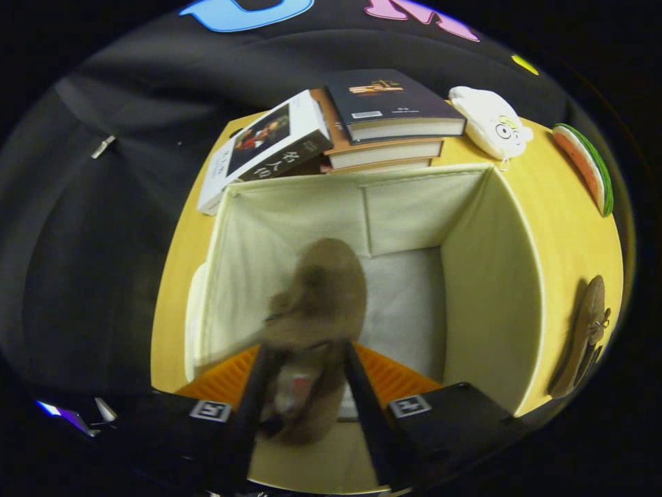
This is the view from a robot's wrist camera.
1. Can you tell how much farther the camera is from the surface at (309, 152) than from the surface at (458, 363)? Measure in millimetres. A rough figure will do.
101 mm.
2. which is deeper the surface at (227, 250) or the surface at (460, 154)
The surface at (460, 154).
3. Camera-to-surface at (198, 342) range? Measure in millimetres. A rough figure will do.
99 mm.
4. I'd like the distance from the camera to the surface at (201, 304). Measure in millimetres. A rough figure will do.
108 mm.
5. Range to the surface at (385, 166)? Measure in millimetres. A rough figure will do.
304 mm.
